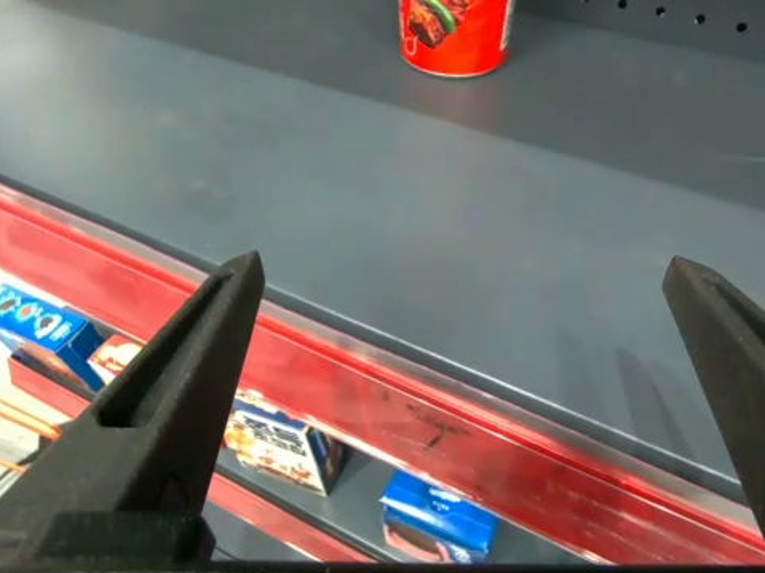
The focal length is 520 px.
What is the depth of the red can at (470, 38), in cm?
29.6
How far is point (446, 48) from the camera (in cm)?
28.9
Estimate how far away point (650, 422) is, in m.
0.166
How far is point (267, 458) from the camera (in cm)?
50.5
